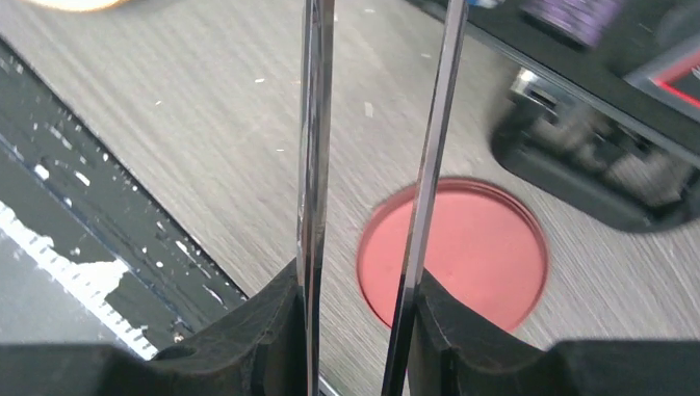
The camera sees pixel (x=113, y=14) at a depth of 12.2 inches.
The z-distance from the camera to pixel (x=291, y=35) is 11.8 inches.
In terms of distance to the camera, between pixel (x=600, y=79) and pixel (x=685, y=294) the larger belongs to pixel (x=685, y=294).
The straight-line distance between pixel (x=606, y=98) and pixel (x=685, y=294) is 7.5 inches.
